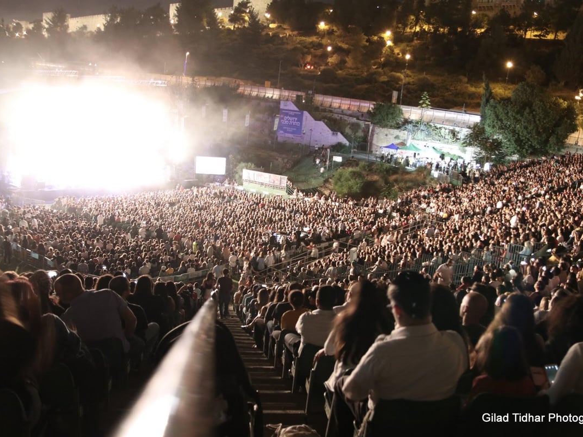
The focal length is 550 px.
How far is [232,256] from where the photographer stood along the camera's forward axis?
19409mm

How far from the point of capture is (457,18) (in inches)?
2944

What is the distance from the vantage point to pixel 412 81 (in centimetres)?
6435

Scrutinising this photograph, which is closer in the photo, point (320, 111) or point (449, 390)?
point (449, 390)

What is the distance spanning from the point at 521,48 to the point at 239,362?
238 ft

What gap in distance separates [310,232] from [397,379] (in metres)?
20.1

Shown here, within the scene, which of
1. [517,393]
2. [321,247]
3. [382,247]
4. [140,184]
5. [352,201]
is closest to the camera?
[517,393]

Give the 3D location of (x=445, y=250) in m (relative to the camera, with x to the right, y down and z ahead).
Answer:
(4.21, 0.88, 15.10)

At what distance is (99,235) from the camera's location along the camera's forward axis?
20.4m

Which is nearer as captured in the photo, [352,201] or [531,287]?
[531,287]

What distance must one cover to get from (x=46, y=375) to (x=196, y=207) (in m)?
26.3

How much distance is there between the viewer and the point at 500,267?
13609 mm

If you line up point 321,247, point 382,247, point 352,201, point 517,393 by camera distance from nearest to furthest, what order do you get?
point 517,393 → point 382,247 → point 321,247 → point 352,201

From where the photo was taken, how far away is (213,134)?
5870 cm

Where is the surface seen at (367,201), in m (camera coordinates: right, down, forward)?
(4.39, -1.00, 31.89)

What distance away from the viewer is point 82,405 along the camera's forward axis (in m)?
3.91

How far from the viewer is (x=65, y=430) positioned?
3625mm

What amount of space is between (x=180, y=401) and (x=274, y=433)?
5.58 ft

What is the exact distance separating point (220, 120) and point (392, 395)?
58.3 m

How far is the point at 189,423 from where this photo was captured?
272cm

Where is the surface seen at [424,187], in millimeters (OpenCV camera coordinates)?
(8224, -1904, 33971)

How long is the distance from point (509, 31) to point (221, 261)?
6496cm

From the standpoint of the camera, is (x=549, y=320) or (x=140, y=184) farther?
(x=140, y=184)
